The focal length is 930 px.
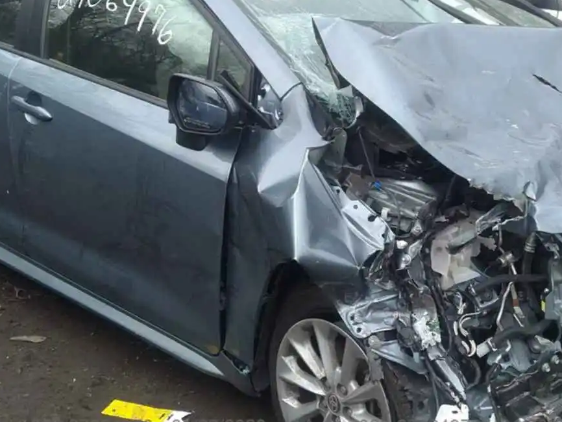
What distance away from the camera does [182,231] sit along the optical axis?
3.12 meters

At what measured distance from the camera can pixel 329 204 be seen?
2.67 meters

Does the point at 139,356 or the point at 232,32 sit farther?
the point at 139,356

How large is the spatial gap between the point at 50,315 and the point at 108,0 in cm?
150

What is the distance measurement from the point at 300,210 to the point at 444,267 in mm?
451

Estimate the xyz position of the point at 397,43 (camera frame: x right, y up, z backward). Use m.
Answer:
(0.37, 0.53, -2.93)

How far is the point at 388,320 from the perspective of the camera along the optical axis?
8.58ft

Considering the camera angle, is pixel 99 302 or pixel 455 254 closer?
pixel 455 254

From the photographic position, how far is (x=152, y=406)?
3507mm

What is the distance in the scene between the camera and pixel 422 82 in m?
2.83

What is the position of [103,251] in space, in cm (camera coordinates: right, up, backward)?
(-65, -15, -348)

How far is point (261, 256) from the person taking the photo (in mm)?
2875

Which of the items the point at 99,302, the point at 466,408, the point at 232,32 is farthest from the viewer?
the point at 99,302

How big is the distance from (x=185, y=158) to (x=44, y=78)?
2.90 ft

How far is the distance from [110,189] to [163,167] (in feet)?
0.99

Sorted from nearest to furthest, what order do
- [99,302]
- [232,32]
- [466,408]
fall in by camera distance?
1. [466,408]
2. [232,32]
3. [99,302]

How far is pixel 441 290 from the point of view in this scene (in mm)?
2563

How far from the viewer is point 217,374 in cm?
319

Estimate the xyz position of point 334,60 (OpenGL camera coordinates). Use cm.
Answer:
(16, 45, -279)

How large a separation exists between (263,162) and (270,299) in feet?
1.43

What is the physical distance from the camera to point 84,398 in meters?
3.58

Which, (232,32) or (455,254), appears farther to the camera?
(232,32)

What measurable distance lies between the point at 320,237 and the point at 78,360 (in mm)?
1599
